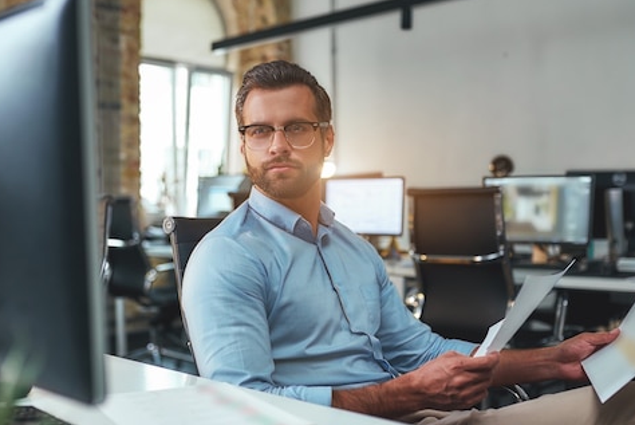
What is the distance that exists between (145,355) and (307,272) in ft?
15.3

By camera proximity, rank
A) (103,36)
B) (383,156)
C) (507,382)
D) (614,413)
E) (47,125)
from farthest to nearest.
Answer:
1. (383,156)
2. (103,36)
3. (507,382)
4. (614,413)
5. (47,125)

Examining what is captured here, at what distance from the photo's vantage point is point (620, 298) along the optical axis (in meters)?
4.14

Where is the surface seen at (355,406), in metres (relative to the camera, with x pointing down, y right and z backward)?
(0.35, 0.07, -1.51)

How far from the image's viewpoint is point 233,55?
28.6ft

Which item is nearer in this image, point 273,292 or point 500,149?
point 273,292

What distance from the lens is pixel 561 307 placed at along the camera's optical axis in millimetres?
3877

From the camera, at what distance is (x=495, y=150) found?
7.12m

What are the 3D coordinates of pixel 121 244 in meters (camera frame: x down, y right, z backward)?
(0.21, -1.25, -5.40)

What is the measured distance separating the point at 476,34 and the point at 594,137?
143cm

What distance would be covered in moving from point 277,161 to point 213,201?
411cm

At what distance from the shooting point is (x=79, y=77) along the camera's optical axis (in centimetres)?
71

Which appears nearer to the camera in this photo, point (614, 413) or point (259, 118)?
point (614, 413)

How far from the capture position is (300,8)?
28.5 ft

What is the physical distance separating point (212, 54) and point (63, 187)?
26.3ft

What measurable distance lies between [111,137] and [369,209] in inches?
95.3

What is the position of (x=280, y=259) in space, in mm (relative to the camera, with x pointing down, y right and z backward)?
(97, -76, -1747)

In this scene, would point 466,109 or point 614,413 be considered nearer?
point 614,413

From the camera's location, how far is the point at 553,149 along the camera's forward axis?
6.75 meters

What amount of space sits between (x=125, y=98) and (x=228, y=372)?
5.55 m

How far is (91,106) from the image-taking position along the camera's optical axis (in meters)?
0.72

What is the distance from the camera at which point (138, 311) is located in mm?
6902

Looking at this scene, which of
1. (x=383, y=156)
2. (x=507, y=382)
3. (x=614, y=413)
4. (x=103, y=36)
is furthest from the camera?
(x=383, y=156)
